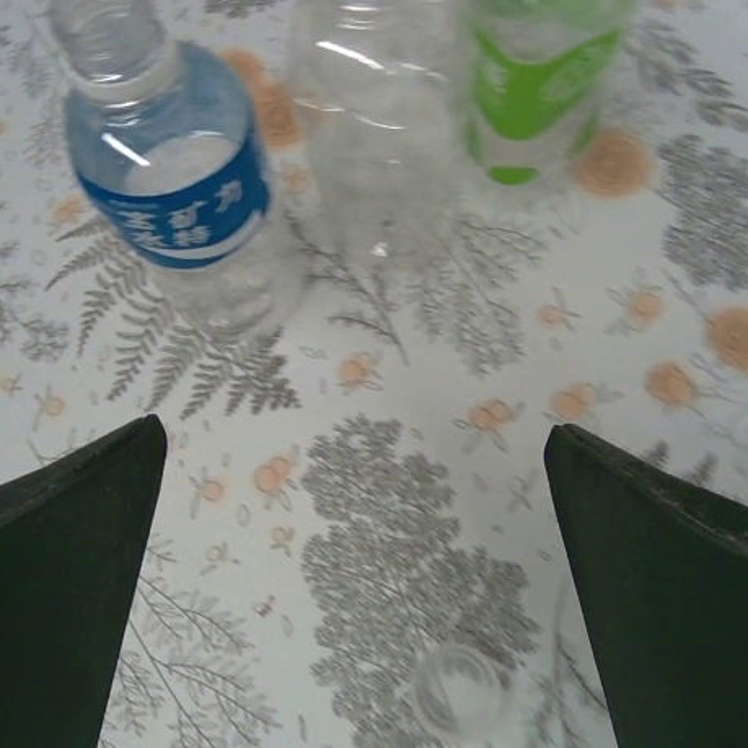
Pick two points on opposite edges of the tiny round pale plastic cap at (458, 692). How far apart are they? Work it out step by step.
True span ≈ 3.3 cm
Opposite edges: (415, 680), (501, 705)
Apparent span = sqrt((501 - 415)^2 + (705 - 680)^2) = 90 px
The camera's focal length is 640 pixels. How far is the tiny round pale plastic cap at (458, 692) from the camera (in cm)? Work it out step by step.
Depth = focal length * true span / apparent span = 640 * 3.3 / 90 = 23.5 cm
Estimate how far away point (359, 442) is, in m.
0.28
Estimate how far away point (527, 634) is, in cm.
24.5
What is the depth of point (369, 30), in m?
0.19
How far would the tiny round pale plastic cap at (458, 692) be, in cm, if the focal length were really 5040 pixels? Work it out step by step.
Depth = focal length * true span / apparent span = 5040 * 3.3 / 90 = 184.8 cm
